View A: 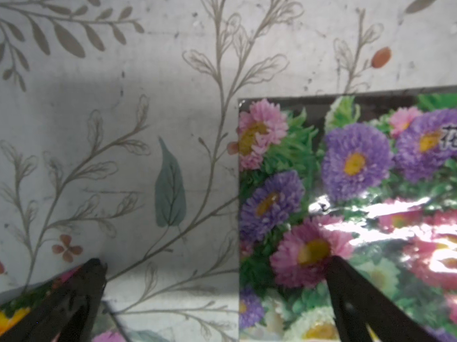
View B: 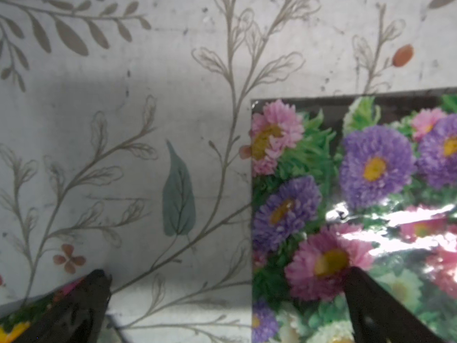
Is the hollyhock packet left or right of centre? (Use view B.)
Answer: right
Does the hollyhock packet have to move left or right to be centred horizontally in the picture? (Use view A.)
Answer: left
